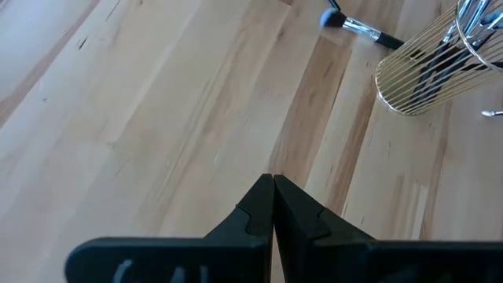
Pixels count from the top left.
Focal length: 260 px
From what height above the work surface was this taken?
approximately 240 mm
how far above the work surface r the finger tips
approximately 133 mm
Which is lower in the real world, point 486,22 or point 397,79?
point 397,79
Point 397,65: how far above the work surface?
approximately 20 mm
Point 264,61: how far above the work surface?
approximately 0 mm
